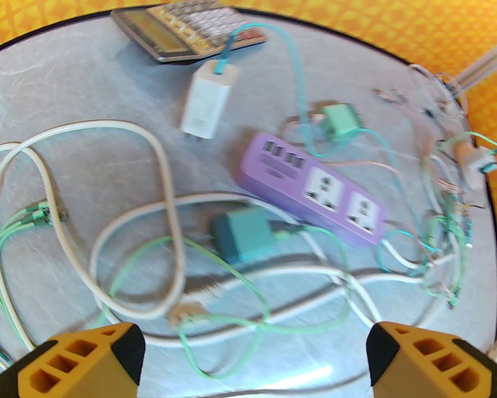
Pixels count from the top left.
Gripper's leading side when heading for the calculator seen at <190, 29>, camera view: right or left?
Answer:
left
To pan the camera from the purple power strip seen at <277, 171> toward the calculator seen at <190, 29>, which way should it not turn, right or left?
Answer:
right
Cropping away the upper part of the picture bit by bit, which of the purple power strip seen at <277, 171> or the white plug seen at <209, 87> is the last to remain?
Answer:
the purple power strip
